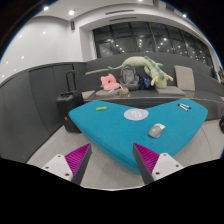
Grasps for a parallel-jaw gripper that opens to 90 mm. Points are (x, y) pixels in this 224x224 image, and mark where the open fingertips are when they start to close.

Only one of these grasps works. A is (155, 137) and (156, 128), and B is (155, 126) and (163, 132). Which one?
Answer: B

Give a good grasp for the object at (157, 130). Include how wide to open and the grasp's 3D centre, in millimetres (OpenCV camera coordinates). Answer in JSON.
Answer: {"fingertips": [[148, 130], [160, 136]], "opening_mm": 84, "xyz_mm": [235, 122, 438]}

